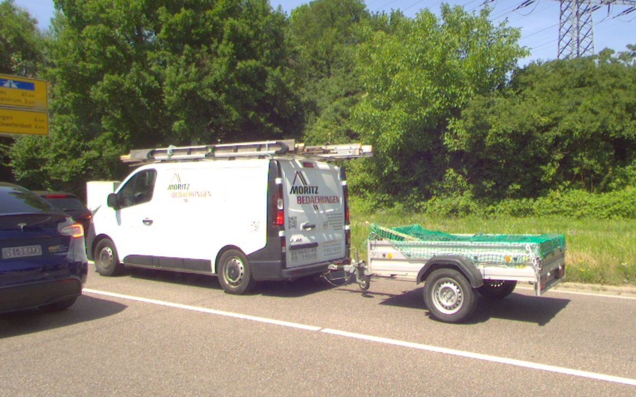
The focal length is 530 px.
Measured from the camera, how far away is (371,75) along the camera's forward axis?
21.0 meters

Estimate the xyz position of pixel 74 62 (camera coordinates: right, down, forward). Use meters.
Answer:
(-11.27, -6.10, 25.91)

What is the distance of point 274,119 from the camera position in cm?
2774

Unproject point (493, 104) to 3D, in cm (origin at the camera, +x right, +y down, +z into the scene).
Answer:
(633, -323, 1857)

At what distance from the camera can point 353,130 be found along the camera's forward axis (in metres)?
25.6

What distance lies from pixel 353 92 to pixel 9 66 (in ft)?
80.8

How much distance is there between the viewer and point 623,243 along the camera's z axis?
9115mm

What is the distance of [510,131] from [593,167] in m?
4.24

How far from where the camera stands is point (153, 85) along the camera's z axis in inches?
949

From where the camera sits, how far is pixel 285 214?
7531 millimetres

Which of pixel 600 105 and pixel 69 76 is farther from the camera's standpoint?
pixel 69 76

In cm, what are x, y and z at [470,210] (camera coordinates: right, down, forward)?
(535, 42, 1829)

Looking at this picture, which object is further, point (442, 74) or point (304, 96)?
point (304, 96)

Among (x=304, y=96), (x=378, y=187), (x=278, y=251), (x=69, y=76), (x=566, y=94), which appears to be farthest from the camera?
(x=304, y=96)

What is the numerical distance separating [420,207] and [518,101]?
5260mm

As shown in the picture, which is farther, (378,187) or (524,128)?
(378,187)

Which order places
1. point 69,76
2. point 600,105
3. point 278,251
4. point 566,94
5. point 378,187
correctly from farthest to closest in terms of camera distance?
point 69,76 → point 378,187 → point 566,94 → point 600,105 → point 278,251

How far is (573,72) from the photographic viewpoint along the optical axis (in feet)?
59.4

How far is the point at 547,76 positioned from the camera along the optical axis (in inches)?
721

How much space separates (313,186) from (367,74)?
46.7ft

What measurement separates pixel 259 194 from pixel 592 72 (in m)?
14.9

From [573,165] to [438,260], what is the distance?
1323 centimetres

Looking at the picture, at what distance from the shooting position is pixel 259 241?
297 inches
